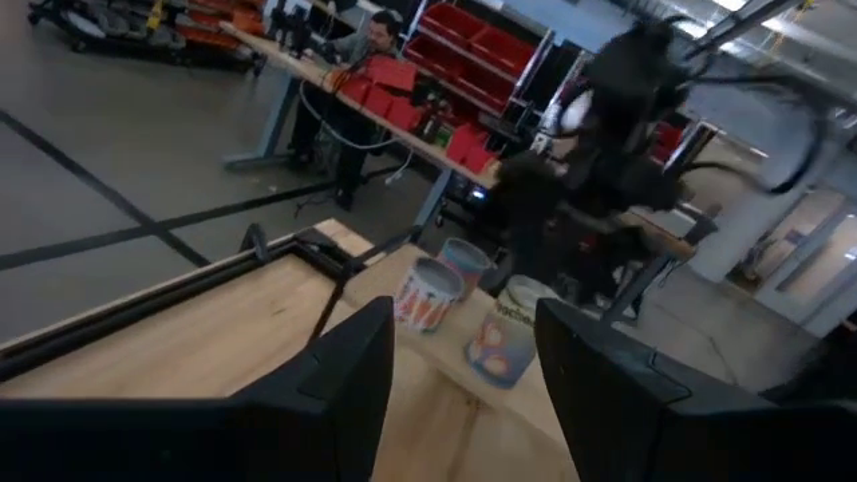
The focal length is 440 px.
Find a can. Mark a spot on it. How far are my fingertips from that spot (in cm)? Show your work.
Where the fingertips would meet: at (471, 320), depth: about 11.0 cm
Can: at (501, 348), depth: about 41.7 cm
Ahead = object depth - fingertip depth = 41.7 - 11.0 = 30.7 cm
Right of the fingertips: about 5.7 cm
Down from the fingertips: about 8.1 cm
Distance = sqrt(ahead^2 + right^2 + down^2) = sqrt(30.7^2 + 5.7^2 + 8.1^2) = 32.3 cm
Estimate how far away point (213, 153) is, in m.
2.800
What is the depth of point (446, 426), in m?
0.573
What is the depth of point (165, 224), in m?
2.004
